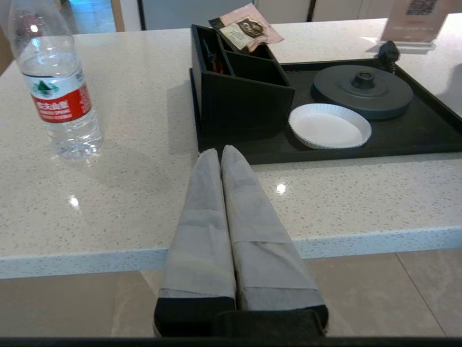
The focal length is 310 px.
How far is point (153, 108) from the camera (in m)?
0.49
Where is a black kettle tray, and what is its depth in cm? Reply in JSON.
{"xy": [429, 130], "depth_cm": 42.5}
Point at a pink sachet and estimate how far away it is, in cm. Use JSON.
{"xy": [242, 27], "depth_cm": 50.5}
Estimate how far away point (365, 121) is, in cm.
42.2
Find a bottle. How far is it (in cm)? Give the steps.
Location: (42, 41)
Edge pixels: (27, 85), (82, 68)
Apparent span = √((82 - 27)² + (85 - 68)²) = 58 px
True span ≈ 6.0 cm
Depth = focal length × true span / apparent span = 310 × 6.0 / 58 = 32.1 cm
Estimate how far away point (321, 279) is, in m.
1.22
